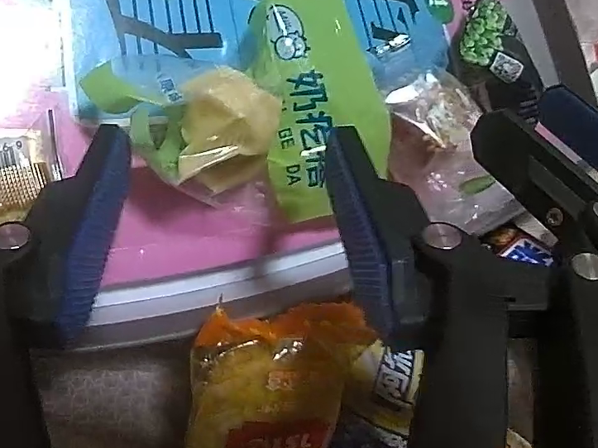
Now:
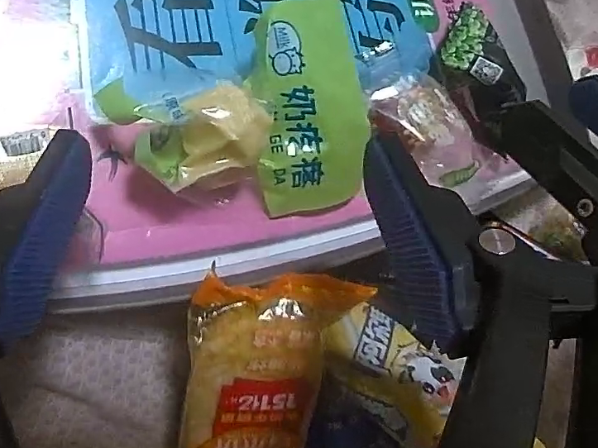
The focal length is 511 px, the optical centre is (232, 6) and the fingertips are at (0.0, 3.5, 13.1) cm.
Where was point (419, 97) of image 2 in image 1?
[440, 98]
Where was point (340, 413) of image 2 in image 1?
[351, 441]
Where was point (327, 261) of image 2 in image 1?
[338, 284]
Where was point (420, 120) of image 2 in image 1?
[441, 123]
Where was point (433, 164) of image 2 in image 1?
[454, 171]
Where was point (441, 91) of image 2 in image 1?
[462, 90]
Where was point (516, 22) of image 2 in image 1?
[532, 16]
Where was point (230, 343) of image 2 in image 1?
[239, 387]
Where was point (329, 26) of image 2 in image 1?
[339, 15]
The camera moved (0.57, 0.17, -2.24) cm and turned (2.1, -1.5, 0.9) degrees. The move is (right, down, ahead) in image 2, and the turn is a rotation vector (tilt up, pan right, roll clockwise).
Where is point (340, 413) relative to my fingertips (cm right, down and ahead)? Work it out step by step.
Same point in image 1: (351, 441)
Lens distortion: too large to triangulate
Estimated depth: about 12.7 cm
Right of the camera: about 3.6 cm
Down from the camera: about 13.5 cm
From the fingertips = (right, down, depth) - fingertips = (3.6, 13.5, 12.7) - (0.0, 3.5, 13.1) = (3.6, 10.0, -0.4) cm
Between the fingers? no
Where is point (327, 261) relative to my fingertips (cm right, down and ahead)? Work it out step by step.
Same point in image 1: (338, 284)
Lens distortion: too large to triangulate
Estimated depth: about 15.3 cm
Right of the camera: about 3.2 cm
Down from the camera: about 8.5 cm
From the fingertips = (right, down, depth) - fingertips = (3.2, 8.5, 15.3) - (0.0, 3.5, 13.1) = (3.2, 5.0, 2.2) cm
Between the fingers? no
